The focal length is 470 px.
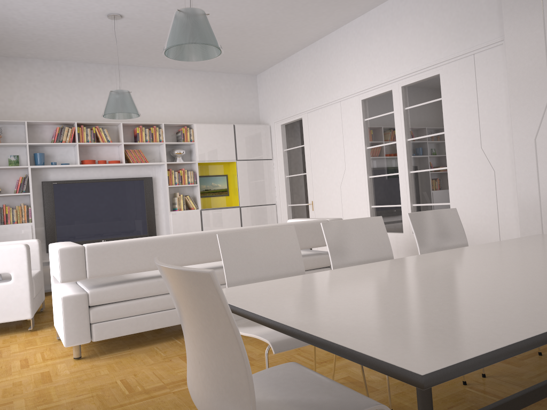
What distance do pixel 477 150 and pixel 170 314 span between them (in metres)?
3.53

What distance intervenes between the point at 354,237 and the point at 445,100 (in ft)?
10.3

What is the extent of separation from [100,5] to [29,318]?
11.7ft

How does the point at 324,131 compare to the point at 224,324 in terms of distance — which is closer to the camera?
the point at 224,324

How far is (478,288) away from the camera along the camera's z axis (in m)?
1.64

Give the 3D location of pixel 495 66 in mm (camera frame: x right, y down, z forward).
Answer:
(2243, -1295, 4785)

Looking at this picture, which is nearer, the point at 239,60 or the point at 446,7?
the point at 446,7

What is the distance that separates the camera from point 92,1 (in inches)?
213

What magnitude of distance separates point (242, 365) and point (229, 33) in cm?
625

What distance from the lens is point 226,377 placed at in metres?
1.22

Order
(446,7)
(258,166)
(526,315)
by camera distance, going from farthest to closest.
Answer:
(258,166) → (446,7) → (526,315)

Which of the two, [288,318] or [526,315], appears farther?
[288,318]

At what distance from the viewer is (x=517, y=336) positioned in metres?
1.10

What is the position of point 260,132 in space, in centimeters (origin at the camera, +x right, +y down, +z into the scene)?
(-24, -114, 866)

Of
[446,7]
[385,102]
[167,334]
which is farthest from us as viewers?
[385,102]

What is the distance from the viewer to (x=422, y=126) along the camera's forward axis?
571 centimetres

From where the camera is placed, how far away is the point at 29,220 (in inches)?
268

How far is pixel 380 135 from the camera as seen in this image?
20.8 feet

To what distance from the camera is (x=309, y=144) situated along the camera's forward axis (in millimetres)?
7708

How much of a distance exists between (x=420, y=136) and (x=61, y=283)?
13.9ft

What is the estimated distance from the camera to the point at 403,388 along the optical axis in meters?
2.59

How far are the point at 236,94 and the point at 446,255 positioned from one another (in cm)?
698

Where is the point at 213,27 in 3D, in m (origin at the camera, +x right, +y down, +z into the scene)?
(-0.82, -2.30, 6.49)
